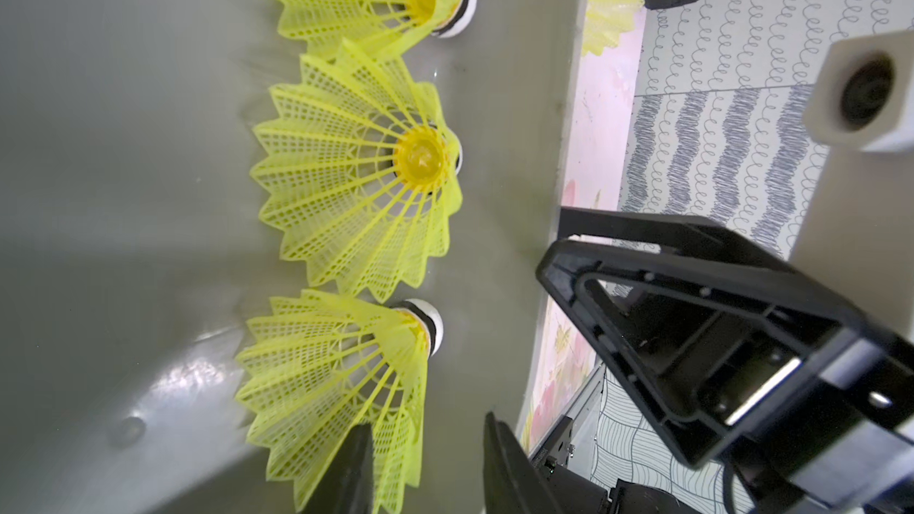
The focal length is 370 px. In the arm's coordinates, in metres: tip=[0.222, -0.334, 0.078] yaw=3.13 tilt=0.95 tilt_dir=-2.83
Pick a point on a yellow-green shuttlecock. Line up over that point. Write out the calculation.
Yellow-green shuttlecock: pixel (355, 174)
Where the gripper would land: (296, 369)
Offset right in the image ≈ 0.024 m
Offset up in the image ≈ 0.062 m
Image right, in the arm's axes = (cos(yaw), sin(yaw)) = (cos(3.13), sin(3.13)) = (-1.000, 0.012)
Image up, in the arm's axes = (-sin(yaw), cos(yaw)) = (-0.012, -1.000)
Move = offset right × image right + offset up × image up = 0.024 × (-1.000, 0.012) + 0.062 × (-0.012, -1.000) = (-0.025, -0.062) m
Target = tip + move = (0.222, -0.334) + (-0.025, -0.062) = (0.197, -0.396) m
Length of the move = √((-0.025)² + (-0.062)²) = 0.067 m
Already lined up (within 0.02 m)? 0.067 ≥ 0.02, so no
